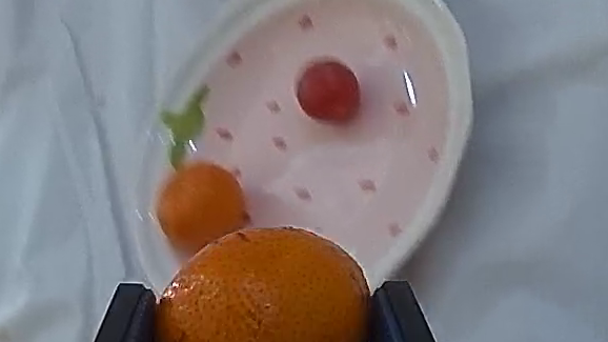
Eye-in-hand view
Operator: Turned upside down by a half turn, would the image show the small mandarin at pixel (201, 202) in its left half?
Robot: No
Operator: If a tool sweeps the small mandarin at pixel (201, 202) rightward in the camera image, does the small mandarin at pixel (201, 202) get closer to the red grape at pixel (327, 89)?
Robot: Yes
